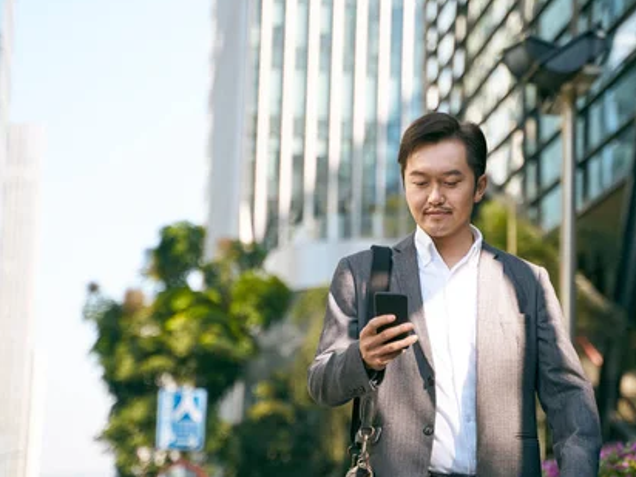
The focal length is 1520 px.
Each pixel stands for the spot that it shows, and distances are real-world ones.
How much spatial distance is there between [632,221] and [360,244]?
124ft

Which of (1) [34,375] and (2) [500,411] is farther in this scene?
(1) [34,375]

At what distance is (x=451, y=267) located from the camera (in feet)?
12.3

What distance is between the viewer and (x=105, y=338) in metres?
45.4

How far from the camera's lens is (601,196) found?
25.7 metres

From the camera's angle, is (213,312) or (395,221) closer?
(213,312)

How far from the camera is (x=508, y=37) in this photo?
35693 mm

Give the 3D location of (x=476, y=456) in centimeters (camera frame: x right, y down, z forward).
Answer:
(36, 50, 347)

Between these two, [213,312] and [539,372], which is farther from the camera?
[213,312]

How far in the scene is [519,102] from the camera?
3441cm

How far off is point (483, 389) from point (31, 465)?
10.7m

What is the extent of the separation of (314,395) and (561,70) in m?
9.41

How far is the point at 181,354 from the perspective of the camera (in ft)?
143

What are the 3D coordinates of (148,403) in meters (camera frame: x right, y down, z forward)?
(-4.70, 4.60, 42.47)

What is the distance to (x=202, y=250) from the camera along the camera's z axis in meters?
48.8

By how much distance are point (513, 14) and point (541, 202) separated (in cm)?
614

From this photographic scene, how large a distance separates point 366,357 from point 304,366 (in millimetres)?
33214

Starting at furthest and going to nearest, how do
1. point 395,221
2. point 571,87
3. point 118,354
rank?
1. point 395,221
2. point 118,354
3. point 571,87

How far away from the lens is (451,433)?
3.51 meters

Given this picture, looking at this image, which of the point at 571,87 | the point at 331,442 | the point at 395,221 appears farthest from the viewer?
the point at 395,221

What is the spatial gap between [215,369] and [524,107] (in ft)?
48.9

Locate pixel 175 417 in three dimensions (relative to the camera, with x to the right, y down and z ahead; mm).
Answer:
(-1761, 2209, 18811)

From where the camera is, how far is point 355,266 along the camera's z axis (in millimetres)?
3729
